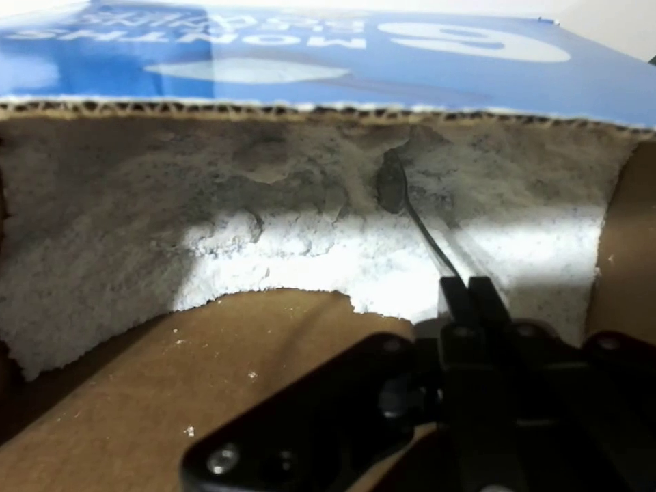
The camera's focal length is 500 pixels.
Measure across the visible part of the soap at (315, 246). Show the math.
Physical size: about 28.6 cm
Endpoints: (1, 249), (597, 244)
Apparent size = sqrt((597 - 1)^2 + (249 - 244)^2) = 596 px
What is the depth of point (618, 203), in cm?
23.5
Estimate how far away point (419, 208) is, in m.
0.294
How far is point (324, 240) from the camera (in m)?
0.304
